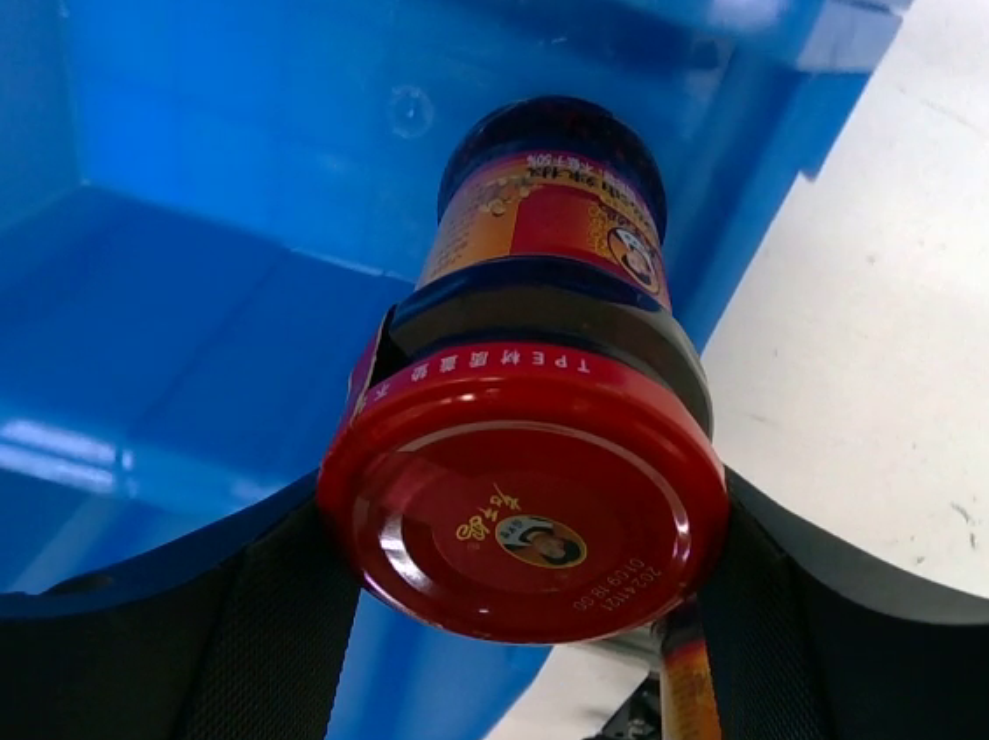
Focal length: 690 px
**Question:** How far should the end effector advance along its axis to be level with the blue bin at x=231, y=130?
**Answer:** ~12.9 cm

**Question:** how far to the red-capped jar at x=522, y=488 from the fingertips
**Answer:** ~4.8 cm

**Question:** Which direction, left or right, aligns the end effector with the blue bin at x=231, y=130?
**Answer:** left

